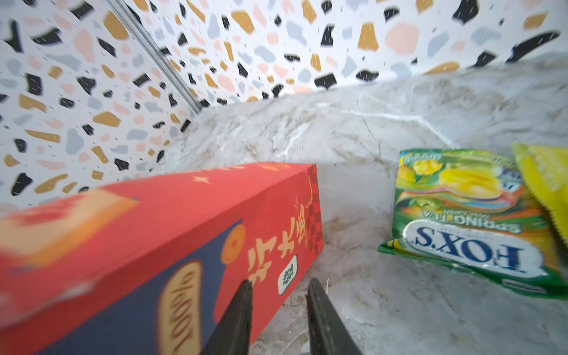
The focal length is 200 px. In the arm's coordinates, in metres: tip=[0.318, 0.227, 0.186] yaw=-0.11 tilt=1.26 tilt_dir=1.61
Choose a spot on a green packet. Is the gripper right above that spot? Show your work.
Green packet: at (470, 222)
Spot straight below the gripper: (344, 340)
Error right in the picture: about 0.145 m
Error up in the picture: about 0.078 m
Picture right, in the arm's axes = (cos(yaw), sin(yaw)) = (cos(-0.11), sin(-0.11)) = (0.994, -0.110)
Picture up, in the arm's axes = (-sin(yaw), cos(yaw)) = (0.110, 0.994)
Move = error right * picture right + error up * picture up = 0.145 * (0.994, -0.110) + 0.078 * (0.110, 0.994) = (0.153, 0.062) m
Goal = tip + move = (0.318, 0.227) + (0.153, 0.062) = (0.471, 0.289) m
Length of the move = sqrt(0.153^2 + 0.062^2) = 0.165 m
Lined up (within 0.02 m)? 0.165 >= 0.02, so no
